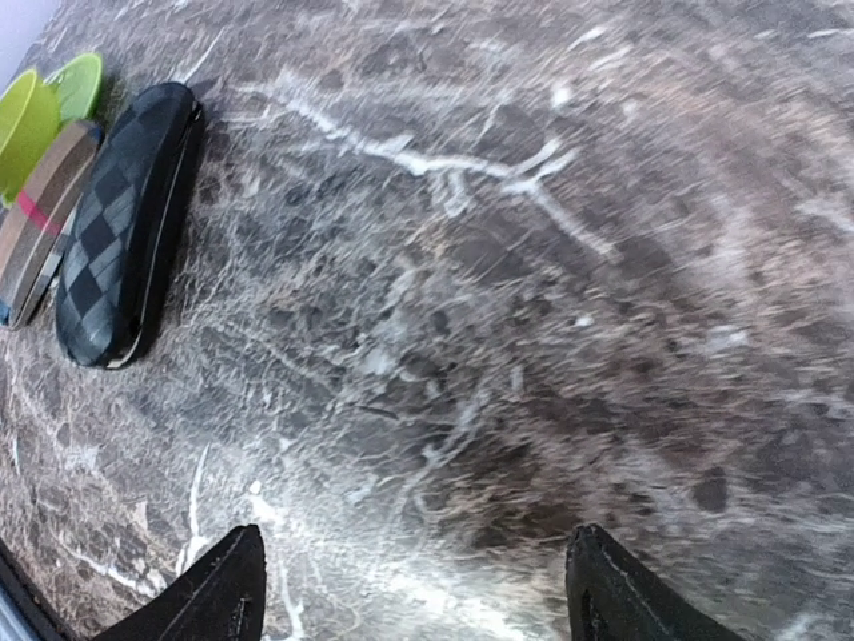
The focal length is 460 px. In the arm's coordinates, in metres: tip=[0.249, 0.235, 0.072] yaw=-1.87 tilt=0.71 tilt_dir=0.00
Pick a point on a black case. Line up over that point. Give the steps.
Black case: at (128, 223)
Where the gripper would land: (461, 506)
Gap right in the picture ~ -0.145 m
Gap up in the picture ~ 0.115 m
Picture right, in the arm's axes = (cos(yaw), sin(yaw)) = (cos(-1.87), sin(-1.87)) = (-0.295, -0.956)
Picture up, in the arm's axes = (-sin(yaw), cos(yaw)) = (0.956, -0.295)
Move = gap right * picture right + gap up * picture up = -0.145 * (-0.295, -0.956) + 0.115 * (0.956, -0.295) = (0.153, 0.105) m
Target = tip + move = (0.249, 0.235) + (0.153, 0.105) = (0.402, 0.340) m
Distance to move = sqrt(0.153**2 + 0.105**2) = 0.186 m
Lined up to begin with (within 0.02 m)? 0.186 >= 0.02, so no
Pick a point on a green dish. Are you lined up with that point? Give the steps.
Green dish: at (75, 83)
Where the gripper would land: (461, 506)
Gap right in the picture ~ -0.313 m
Gap up in the picture ~ 0.291 m
Picture right, in the arm's axes = (cos(yaw), sin(yaw)) = (cos(-1.87), sin(-1.87)) = (-0.295, -0.956)
Picture up, in the arm's axes = (-sin(yaw), cos(yaw)) = (0.956, -0.295)
Move = gap right * picture right + gap up * picture up = -0.313 * (-0.295, -0.956) + 0.291 * (0.956, -0.295) = (0.371, 0.213) m
Target = tip + move = (0.249, 0.235) + (0.371, 0.213) = (0.620, 0.448) m
Distance to move = sqrt(0.371**2 + 0.213**2) = 0.428 m
Lined up (within 0.02 m)? 0.428 >= 0.02, so no
